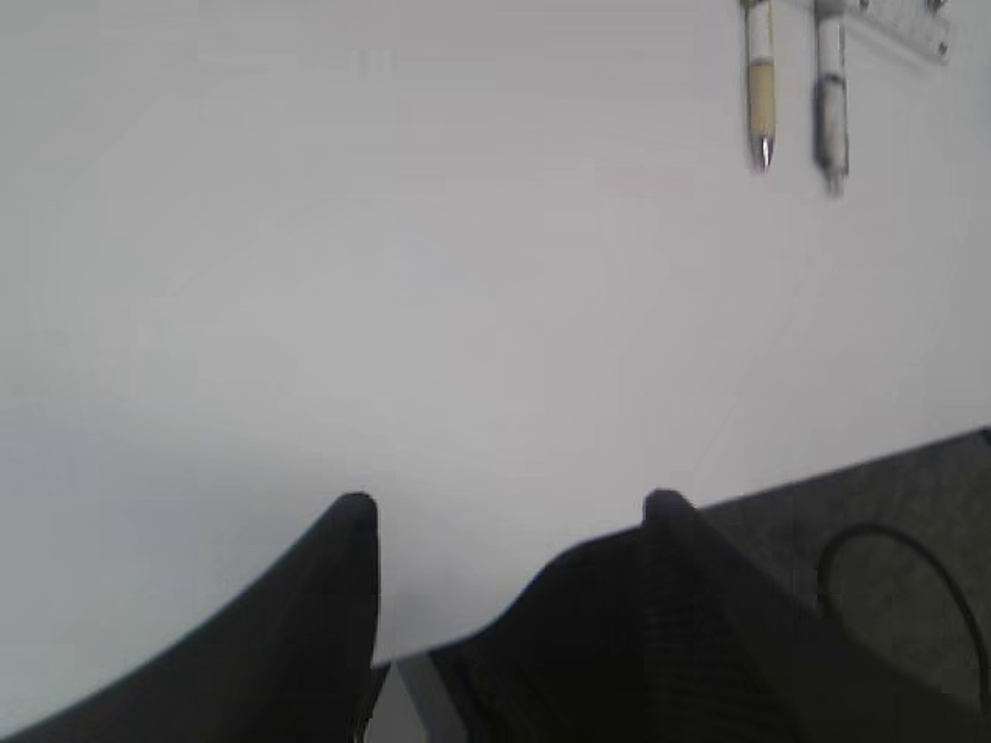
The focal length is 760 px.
State the gripper-frame displacement from the fingertips to the pen at pixel column 765, row 61. Measure in centimeters. A rough figure will do.
right: 13 cm, up: 7 cm, forward: 30 cm

